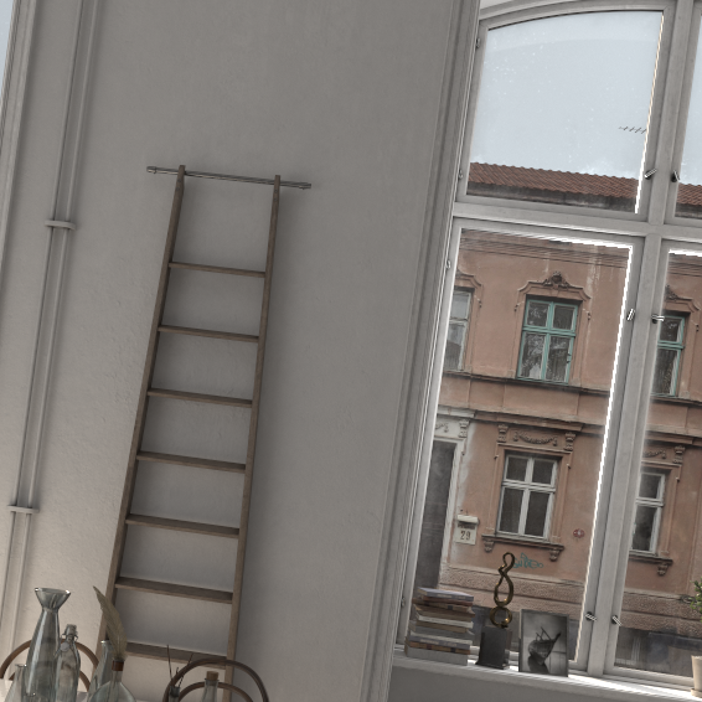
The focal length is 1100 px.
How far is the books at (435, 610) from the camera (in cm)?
464.3
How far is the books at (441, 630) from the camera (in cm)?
464.8
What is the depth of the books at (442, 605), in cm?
464.4
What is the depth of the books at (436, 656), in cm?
463.4
